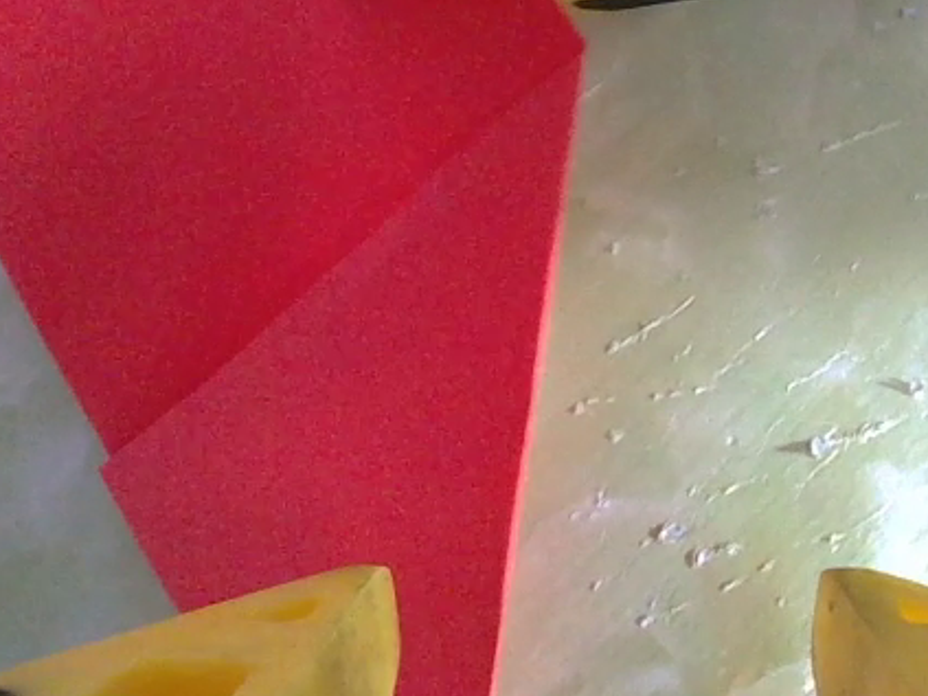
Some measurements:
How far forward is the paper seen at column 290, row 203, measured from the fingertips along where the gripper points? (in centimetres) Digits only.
5.5
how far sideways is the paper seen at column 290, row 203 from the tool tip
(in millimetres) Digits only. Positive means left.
50
